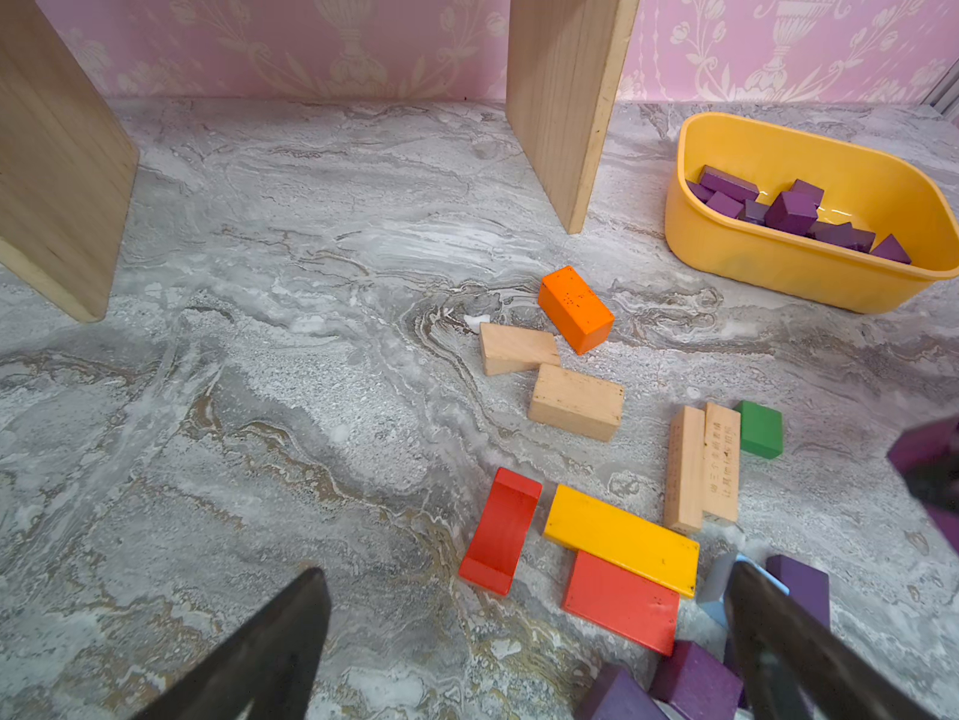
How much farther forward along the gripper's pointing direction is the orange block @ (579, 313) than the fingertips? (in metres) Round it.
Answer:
Roughly 0.22 m.
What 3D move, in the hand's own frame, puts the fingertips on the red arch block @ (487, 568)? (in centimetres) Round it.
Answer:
Left by 2 cm, down by 10 cm, forward by 8 cm.
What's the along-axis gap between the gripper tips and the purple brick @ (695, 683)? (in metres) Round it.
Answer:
Roughly 0.04 m.
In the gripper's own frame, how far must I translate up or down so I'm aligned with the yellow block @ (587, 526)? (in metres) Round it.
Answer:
Down by 0.11 m.
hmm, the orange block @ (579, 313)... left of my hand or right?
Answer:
Right.
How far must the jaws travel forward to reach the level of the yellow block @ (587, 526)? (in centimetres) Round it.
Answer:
Roughly 11 cm.
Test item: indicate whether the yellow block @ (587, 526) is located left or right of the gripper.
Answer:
Right.
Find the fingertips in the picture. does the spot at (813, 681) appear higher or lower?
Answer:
Lower.
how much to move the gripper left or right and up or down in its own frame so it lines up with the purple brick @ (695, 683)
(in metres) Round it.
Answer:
Right by 0.08 m, down by 0.13 m.
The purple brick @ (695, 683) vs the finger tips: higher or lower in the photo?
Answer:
Lower.
